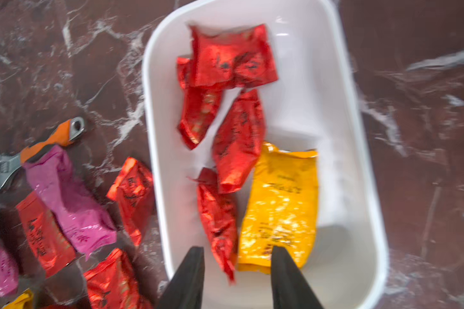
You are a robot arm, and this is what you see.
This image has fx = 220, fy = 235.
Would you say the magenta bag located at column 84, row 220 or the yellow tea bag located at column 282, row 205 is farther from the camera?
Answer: magenta bag
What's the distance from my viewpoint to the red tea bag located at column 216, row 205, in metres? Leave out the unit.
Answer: 0.186
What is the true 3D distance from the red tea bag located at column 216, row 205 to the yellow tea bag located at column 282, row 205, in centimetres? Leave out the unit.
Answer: 5.7
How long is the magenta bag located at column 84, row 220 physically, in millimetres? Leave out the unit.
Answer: 119
